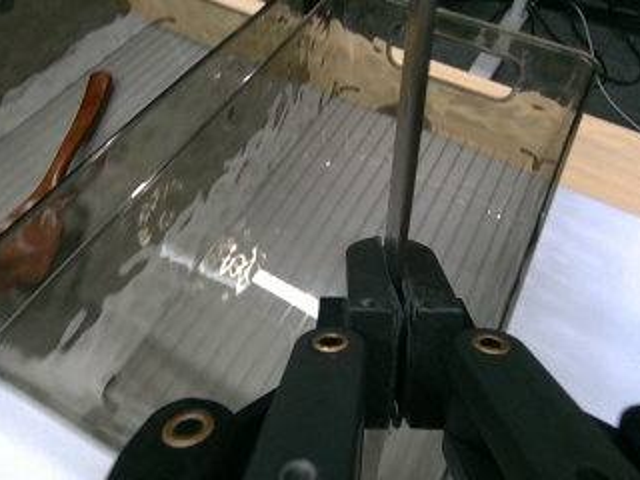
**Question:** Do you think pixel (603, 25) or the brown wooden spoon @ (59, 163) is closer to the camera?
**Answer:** The brown wooden spoon @ (59, 163).

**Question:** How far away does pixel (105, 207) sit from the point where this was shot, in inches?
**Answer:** 8.4 in.

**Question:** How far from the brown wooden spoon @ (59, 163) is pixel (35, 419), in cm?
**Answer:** 14.9 cm.

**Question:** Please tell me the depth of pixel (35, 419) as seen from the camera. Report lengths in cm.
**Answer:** 21.2 cm.

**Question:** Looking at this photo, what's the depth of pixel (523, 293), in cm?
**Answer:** 23.5 cm.

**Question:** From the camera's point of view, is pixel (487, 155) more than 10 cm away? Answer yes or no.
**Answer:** Yes.

